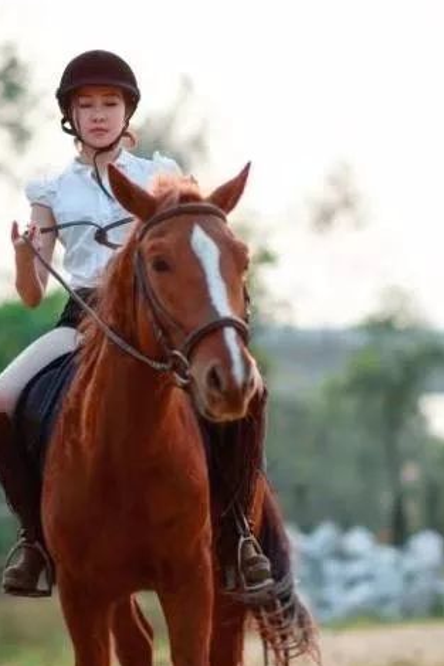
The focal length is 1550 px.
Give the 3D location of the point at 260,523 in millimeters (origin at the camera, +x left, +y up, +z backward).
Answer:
(-179, -890, -7195)

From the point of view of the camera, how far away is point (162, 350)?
5.21 m

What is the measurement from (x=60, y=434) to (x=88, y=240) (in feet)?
2.96

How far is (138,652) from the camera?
24.6ft

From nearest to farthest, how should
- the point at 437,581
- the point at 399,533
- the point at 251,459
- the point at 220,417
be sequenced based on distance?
the point at 220,417 → the point at 251,459 → the point at 437,581 → the point at 399,533

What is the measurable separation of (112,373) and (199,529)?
65cm

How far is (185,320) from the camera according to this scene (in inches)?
195

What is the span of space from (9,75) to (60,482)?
83.1ft

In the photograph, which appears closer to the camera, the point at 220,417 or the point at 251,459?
the point at 220,417

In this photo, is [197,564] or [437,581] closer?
[197,564]

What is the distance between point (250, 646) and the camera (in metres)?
17.5

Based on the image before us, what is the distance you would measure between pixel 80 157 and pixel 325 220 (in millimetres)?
28885

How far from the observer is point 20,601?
23950 millimetres

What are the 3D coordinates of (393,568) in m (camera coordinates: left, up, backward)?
(-2.92, -4.01, -26.17)

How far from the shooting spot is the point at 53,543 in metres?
5.82

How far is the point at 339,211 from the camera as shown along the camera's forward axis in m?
35.3

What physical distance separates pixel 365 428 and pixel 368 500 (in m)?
3.18

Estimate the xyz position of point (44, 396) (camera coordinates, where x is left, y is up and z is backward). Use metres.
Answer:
(0.73, -0.26, -6.39)

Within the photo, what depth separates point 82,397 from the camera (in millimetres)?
5848

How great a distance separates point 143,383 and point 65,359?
1.07m

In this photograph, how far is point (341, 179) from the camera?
3522cm

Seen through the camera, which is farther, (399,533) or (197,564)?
(399,533)

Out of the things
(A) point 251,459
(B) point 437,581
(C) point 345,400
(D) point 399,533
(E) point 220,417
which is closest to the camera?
(E) point 220,417
